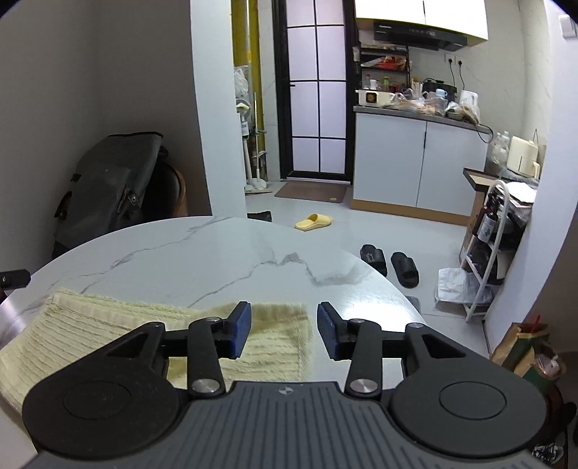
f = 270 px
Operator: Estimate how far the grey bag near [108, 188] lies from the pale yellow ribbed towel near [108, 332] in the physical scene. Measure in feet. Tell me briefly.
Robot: Somewhere around 1.8 feet.
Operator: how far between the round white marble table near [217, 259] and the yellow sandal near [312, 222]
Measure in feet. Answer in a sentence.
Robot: The distance is about 4.9 feet.
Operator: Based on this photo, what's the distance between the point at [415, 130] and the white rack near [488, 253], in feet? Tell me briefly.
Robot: Approximately 3.3 feet.
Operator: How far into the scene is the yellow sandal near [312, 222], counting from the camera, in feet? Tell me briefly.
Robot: About 5.9 feet from the camera.
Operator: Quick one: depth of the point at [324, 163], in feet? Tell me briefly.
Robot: About 8.0 feet from the camera.
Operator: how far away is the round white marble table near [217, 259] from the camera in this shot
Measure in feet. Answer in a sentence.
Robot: It's 1.0 feet away.
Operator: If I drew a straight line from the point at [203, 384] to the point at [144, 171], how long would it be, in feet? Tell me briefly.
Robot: Close to 2.4 feet.
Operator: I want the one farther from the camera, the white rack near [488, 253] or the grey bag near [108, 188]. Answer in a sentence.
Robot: The white rack is further away.
